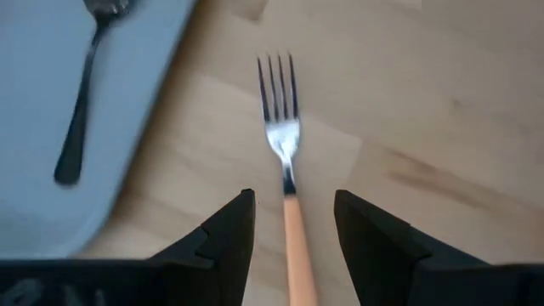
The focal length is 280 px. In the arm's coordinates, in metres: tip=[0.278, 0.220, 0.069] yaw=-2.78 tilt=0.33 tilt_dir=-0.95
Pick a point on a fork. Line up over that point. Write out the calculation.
Fork: pixel (282, 120)
Where the gripper would land: (298, 176)
Error right in the picture ≈ -0.011 m
Error up in the picture ≈ 0.038 m
Picture right, in the arm's axes = (cos(yaw), sin(yaw)) = (cos(-2.78), sin(-2.78)) = (-0.935, -0.354)
Picture up, in the arm's axes = (-sin(yaw), cos(yaw)) = (0.354, -0.935)
Move = error right · picture right + error up · picture up = -0.011 · (-0.935, -0.354) + 0.038 · (0.354, -0.935) = (0.024, -0.032) m
Goal = tip + move = (0.278, 0.220) + (0.024, -0.032) = (0.302, 0.188) m
Length of the move = √(0.024² + (-0.032)²) = 0.040 m
Lined up before the move (within 0.02 m)? 0.040 ≥ 0.02, so no
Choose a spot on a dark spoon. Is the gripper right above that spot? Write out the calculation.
Dark spoon: pixel (69, 174)
Where the gripper would land: (298, 176)
Error right in the picture ≈ -0.159 m
Error up in the picture ≈ 0.000 m
Picture right, in the arm's axes = (cos(yaw), sin(yaw)) = (cos(-2.78), sin(-2.78)) = (-0.935, -0.354)
Picture up, in the arm's axes = (-sin(yaw), cos(yaw)) = (0.354, -0.935)
Move = error right · picture right + error up · picture up = -0.159 · (-0.935, -0.354) + 0.000 · (0.354, -0.935) = (0.149, 0.056) m
Goal = tip + move = (0.278, 0.220) + (0.149, 0.056) = (0.427, 0.276) m
Length of the move = √(0.149² + 0.056²) = 0.159 m
Lined up (within 0.02 m)? 0.159 ≥ 0.02, so no
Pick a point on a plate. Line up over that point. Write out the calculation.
Plate: pixel (53, 216)
Where the gripper would land: (298, 176)
Error right in the picture ≈ -0.173 m
Error up in the picture ≈ -0.030 m
Picture right, in the arm's axes = (cos(yaw), sin(yaw)) = (cos(-2.78), sin(-2.78)) = (-0.935, -0.354)
Picture up, in the arm's axes = (-sin(yaw), cos(yaw)) = (0.354, -0.935)
Move = error right · picture right + error up · picture up = -0.173 · (-0.935, -0.354) + (-0.030) · (0.354, -0.935) = (0.151, 0.089) m
Goal = tip + move = (0.278, 0.220) + (0.151, 0.089) = (0.429, 0.309) m
Length of the move = √(0.151² + 0.089²) = 0.175 m
Lined up before the move (within 0.02 m)? 0.175 ≥ 0.02, so no
